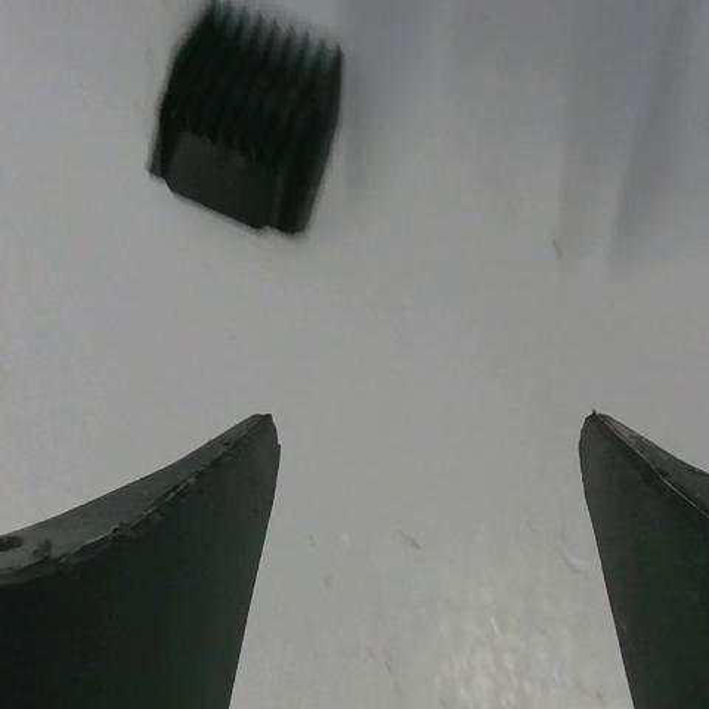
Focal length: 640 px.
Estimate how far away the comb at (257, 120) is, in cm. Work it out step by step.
Physical span ~ 4.8 cm
Edge pixels: (164, 92), (331, 142)
Apparent span = sqrt((331 - 164)**2 + (142 - 92)**2) = 174 px
Distance = focal length * physical span / apparent span = 640 * 4.8 / 174 = 17.7 cm
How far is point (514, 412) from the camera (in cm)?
18.9
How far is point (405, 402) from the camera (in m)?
0.196
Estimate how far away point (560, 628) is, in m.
0.208
